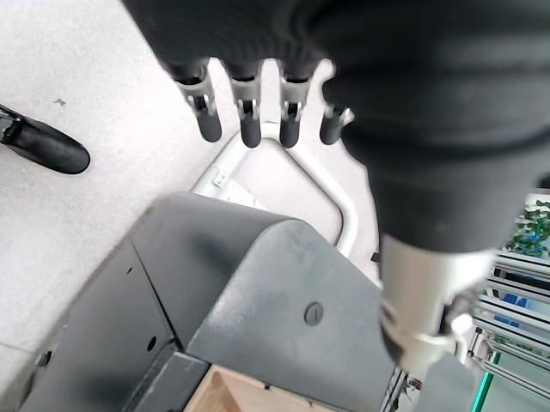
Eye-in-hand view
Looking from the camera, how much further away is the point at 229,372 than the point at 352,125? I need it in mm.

136 millimetres.

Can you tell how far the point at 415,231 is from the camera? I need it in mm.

63 millimetres.

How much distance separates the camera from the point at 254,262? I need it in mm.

213 millimetres.

